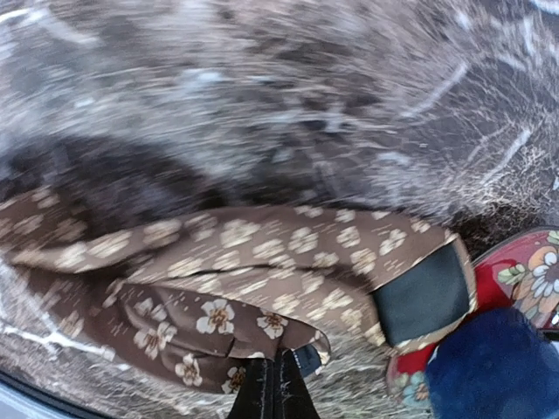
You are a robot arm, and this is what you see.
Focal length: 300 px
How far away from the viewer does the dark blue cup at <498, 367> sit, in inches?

4.2 in

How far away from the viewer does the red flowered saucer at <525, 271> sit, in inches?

5.3 in

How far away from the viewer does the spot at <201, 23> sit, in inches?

3.9 in

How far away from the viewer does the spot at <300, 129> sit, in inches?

4.6 in

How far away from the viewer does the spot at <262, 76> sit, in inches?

4.3 in

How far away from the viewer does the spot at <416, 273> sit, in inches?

4.6 in

